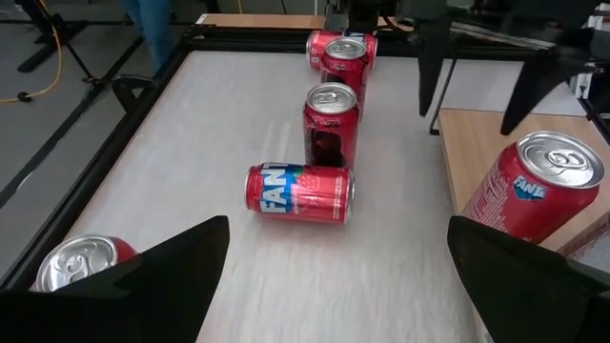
[INFO] depth to the red can at pixel column 300, row 191 (millimetres): 337
[INFO] the red can at pixel column 300, row 191 lateral side: left
